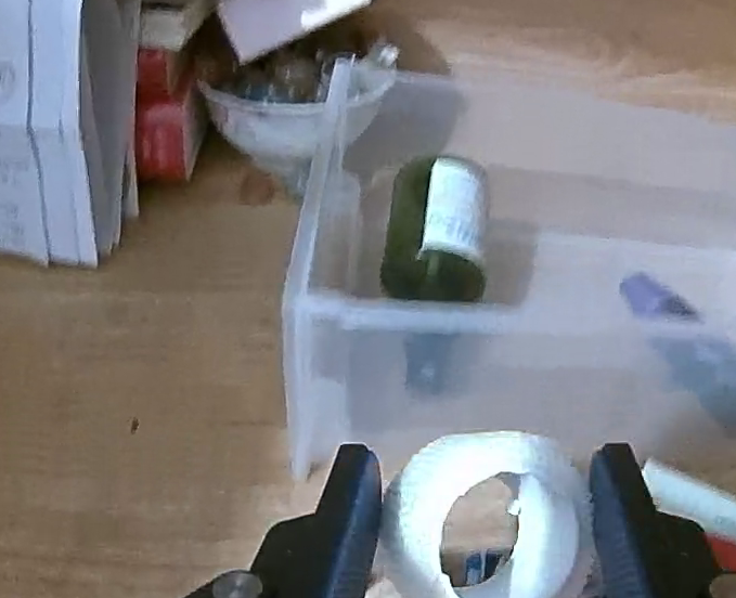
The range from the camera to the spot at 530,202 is 0.325 metres.
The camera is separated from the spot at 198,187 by 0.343 metres.
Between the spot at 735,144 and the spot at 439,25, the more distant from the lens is the spot at 439,25.
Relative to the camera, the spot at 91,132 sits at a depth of 0.252 metres.
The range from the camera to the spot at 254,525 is 0.201 metres.
